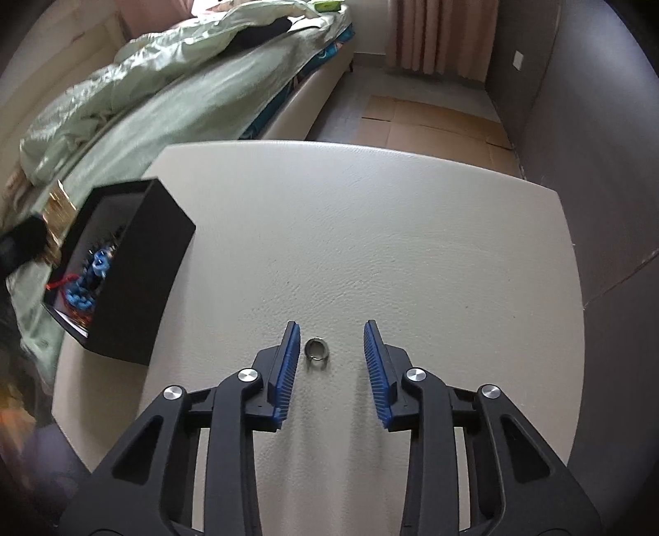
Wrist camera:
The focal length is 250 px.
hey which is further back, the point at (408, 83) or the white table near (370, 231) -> point at (408, 83)
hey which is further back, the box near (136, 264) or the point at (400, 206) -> point at (400, 206)
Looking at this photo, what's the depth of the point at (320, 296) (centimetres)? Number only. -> 14.7
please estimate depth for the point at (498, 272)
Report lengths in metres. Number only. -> 0.139
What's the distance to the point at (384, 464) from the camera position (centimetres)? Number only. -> 10.0
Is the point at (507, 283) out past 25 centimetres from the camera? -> no
